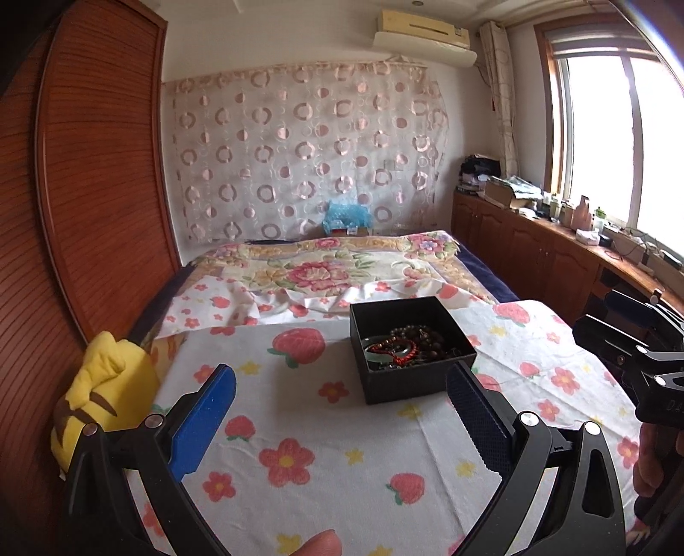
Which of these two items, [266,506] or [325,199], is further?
[325,199]

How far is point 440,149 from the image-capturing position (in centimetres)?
187.9

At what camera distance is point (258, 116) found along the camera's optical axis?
5.318 ft

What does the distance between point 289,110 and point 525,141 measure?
1.893 metres

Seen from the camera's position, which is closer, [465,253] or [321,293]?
[321,293]

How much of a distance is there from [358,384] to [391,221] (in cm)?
201.5

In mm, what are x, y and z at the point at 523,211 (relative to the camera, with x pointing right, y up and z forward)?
(1204, 531, 1387)

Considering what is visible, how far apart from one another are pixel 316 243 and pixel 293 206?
751mm

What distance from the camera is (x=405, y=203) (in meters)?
2.085

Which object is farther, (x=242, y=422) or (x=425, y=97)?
(x=425, y=97)

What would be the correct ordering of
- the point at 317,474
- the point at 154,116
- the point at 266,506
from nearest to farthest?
the point at 266,506
the point at 317,474
the point at 154,116

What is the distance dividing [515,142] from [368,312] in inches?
86.95

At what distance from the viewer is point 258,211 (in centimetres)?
199.5

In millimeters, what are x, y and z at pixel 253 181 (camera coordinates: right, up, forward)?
(-697, 859, 1868)

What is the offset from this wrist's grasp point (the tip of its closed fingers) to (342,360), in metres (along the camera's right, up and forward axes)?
(0.001, -0.058, 0.211)

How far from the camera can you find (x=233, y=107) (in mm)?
1542

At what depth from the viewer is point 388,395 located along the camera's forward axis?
10.69 inches

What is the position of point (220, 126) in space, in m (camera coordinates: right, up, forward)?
(-0.942, 1.278, 1.600)

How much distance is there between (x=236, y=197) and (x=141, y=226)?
3.860ft

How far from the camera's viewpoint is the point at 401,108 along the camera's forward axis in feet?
5.569

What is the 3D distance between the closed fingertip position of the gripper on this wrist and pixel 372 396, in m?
0.161

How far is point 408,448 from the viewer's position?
22.5 cm

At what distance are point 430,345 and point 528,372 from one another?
0.160 m

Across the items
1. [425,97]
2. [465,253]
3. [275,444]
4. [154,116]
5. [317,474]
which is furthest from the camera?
[425,97]

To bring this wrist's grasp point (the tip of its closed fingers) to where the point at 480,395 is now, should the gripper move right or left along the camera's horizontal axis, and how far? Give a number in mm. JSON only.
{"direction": "right", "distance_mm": 51}

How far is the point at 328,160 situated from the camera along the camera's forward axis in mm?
1891

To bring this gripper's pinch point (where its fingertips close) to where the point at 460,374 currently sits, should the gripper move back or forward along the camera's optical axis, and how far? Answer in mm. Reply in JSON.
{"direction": "back", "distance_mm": 33}
